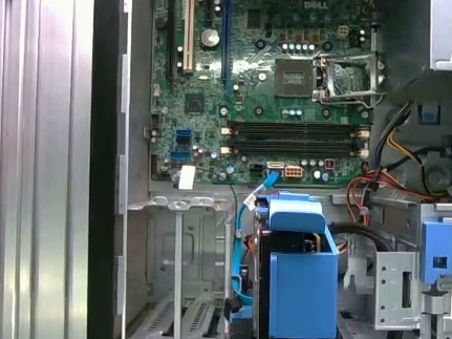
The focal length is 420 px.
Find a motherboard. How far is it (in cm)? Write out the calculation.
Pixel: (262, 53)
Edges: (152, 66), (374, 75)
Size in pixels = sqrt((374 - 152)^2 + (75 - 66)^2) = 222 px
Real size ≈ 24.5 cm
Depth = focal length * real size / size in pixels = 420 * 24.5 / 222 = 46.4 cm
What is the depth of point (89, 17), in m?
0.480
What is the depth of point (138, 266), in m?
0.429
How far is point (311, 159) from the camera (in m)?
0.458
